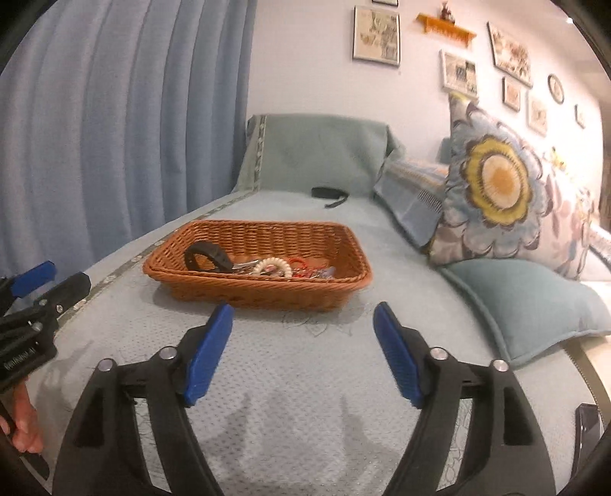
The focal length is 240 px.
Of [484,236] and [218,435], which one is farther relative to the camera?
[484,236]

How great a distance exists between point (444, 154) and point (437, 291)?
4.003 ft

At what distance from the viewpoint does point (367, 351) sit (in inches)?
9.08

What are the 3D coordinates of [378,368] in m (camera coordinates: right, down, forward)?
(0.075, 0.123, 0.209)

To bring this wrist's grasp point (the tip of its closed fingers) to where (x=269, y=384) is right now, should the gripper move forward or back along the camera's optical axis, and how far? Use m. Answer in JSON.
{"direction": "forward", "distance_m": 0.058}

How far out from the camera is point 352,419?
155 mm

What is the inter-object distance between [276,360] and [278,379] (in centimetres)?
2.4

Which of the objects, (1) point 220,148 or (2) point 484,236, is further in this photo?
(1) point 220,148

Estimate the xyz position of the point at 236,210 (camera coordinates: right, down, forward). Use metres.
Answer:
(-0.229, -0.128, 0.766)

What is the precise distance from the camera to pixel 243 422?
0.483 feet

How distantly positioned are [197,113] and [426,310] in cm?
101.0

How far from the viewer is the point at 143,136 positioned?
1.826ft

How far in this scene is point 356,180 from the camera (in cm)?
116.1

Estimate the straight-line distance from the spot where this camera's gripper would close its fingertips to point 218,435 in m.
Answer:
0.132

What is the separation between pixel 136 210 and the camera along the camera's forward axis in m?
0.626

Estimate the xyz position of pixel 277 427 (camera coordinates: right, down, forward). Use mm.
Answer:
(-22, 143, 147)

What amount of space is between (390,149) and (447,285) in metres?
1.019

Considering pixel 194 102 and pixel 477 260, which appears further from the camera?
pixel 194 102

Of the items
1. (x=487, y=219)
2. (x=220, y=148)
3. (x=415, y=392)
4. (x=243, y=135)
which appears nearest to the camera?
(x=415, y=392)

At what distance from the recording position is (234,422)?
0.146 metres

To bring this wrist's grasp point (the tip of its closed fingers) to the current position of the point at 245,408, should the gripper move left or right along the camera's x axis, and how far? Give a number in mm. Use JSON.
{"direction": "left", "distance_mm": 51}

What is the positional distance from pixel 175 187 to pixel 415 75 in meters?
1.482

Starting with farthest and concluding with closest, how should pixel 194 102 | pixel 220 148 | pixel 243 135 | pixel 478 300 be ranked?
pixel 243 135
pixel 220 148
pixel 194 102
pixel 478 300

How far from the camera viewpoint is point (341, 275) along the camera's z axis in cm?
33.4

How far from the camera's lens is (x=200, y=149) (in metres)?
0.861

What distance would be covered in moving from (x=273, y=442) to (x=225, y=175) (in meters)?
1.243

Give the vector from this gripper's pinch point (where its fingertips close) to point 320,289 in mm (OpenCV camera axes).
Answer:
(15, 6, 110)
